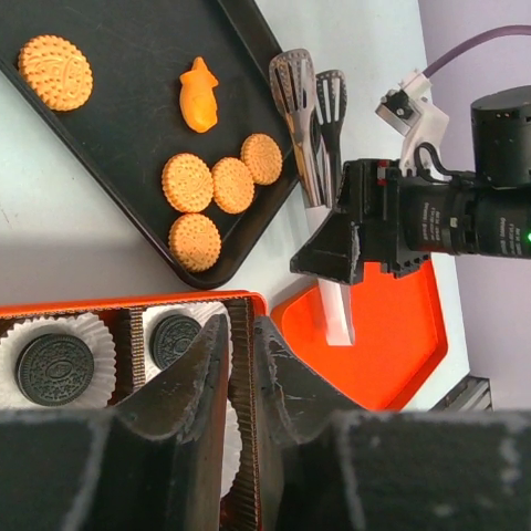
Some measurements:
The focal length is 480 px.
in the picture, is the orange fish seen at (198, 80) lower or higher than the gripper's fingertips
The orange fish seen at (198, 80) is higher in the picture.
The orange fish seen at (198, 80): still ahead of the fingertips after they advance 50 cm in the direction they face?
no
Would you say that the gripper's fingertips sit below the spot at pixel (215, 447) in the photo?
No.
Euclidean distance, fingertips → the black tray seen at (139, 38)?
That's about 12.1 in.
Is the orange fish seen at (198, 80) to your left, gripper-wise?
yes
